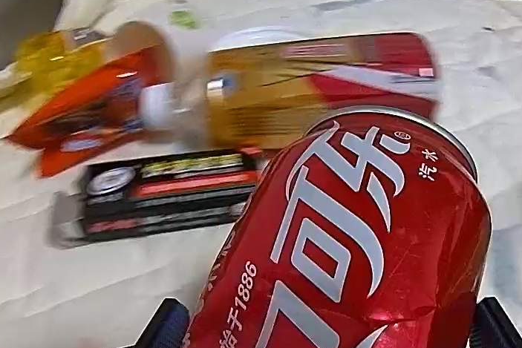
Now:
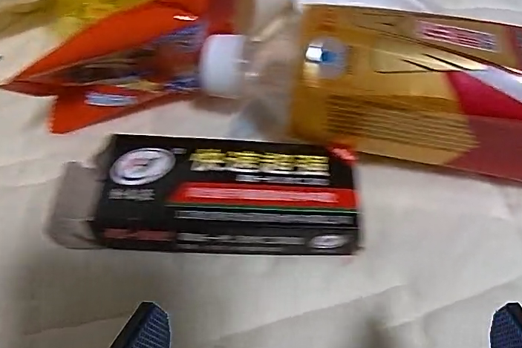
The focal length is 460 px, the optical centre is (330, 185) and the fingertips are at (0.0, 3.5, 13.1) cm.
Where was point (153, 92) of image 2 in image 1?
[112, 135]
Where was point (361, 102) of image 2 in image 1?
[255, 109]
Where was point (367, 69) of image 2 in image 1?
[254, 85]
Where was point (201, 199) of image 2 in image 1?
[154, 193]
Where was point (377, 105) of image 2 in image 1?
[266, 109]
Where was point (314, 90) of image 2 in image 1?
[220, 107]
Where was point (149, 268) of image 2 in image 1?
[125, 250]
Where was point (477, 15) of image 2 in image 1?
[344, 35]
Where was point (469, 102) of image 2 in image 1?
[327, 92]
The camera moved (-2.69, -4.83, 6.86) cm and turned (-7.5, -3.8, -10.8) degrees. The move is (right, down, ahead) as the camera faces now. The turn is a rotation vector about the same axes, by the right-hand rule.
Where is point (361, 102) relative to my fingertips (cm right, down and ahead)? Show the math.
Match in image 1: (255, 109)
Lens distortion: small
Without the rotation = (255, 109) rotated by (7.5, 3.8, 10.8) degrees = (306, 36)
Parallax in y = 36 - 102 = -66 px
Pixels from centre = 36 - 185 = -149 px
Depth = (focal length * move down - pixels from centre * move ahead) / parallax = (460 * (-4.83) - (-149) * 6.86) / (-66) = (-2221.8 - (-1022.14)) / (-66) = -1199.66 / (-66) = 18.2 cm
Right of the camera = (x - centre x) * depth / focal length = (361 - 330) * 18.2 / 460 = 1.2 cm
Down from the camera = (y - centre y) * depth / focal length = (102 - 185) * 18.2 / 460 = -3.3 cm
Offset = (right, down, depth) - fingertips = (1.2, -3.3, 18.2) - (0.0, 3.5, 13.1) = (1.2, -6.8, 5.1) cm
Would the fingertips close on that exact spot? no
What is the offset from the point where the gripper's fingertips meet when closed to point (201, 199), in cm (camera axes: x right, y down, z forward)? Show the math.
Match in image 1: (154, 193)
Lens distortion: small
Without the rotation = (154, 193) rotated by (7.5, 3.8, 10.8) degrees = (194, 103)
Parallax in y = 103 - 199 = -96 px
Pixels from centre = 103 - 185 = -82 px
Depth = (focal length * move down - pixels from centre * move ahead) / parallax = (460 * (-4.83) - (-82) * 6.86) / (-96) = (-2221.8 - (-562.52)) / (-96) = -1659.28 / (-96) = 17.3 cm
Right of the camera ≈ -5.0 cm
Down from the camera ≈ 0.5 cm
Offset = (right, down, depth) - fingertips = (-5.0, 0.5, 17.3) - (0.0, 3.5, 13.1) = (-5.0, -3.0, 4.2) cm
Would the fingertips close on that exact spot? no
